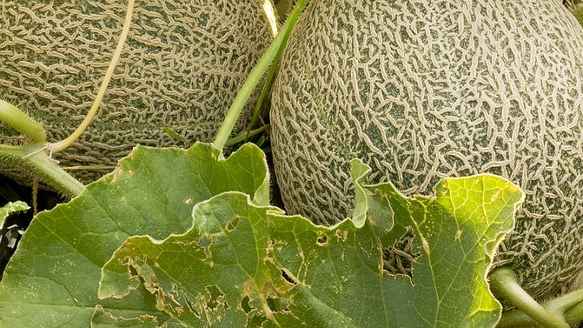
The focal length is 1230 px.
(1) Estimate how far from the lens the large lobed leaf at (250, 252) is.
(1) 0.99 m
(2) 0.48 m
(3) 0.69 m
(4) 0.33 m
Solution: 2
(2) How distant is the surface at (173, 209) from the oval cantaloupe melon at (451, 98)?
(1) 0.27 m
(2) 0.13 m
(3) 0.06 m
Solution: 2
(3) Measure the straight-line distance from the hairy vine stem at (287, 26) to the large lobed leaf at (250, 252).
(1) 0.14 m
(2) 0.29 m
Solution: 1
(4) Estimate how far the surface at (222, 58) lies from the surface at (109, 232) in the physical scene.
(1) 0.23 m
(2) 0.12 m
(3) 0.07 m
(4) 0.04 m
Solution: 2
